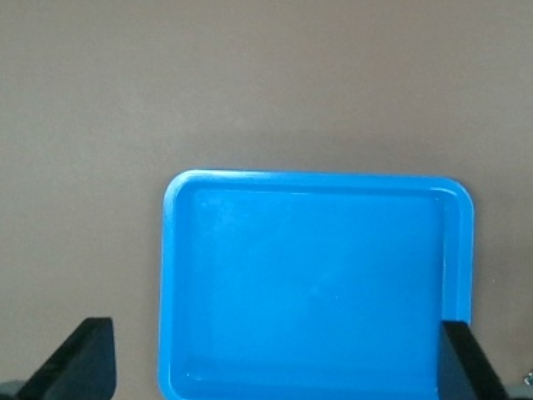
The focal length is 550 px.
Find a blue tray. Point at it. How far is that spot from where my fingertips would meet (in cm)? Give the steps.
Where the fingertips would meet: at (276, 351), depth ≈ 16.4 cm
Blue tray: at (311, 285), depth ≈ 61.5 cm
Forward = object depth - fingertip depth = 61.5 - 16.4 = 45.1 cm
Right of the fingertips ≈ 1.1 cm
Down from the fingertips ≈ 9.7 cm
Distance = √(forward² + right² + down²) = √(45.1² + 1.1² + 9.7²) = 46.1 cm
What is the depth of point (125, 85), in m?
0.633
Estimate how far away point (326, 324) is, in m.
0.614
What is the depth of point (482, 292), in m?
0.609
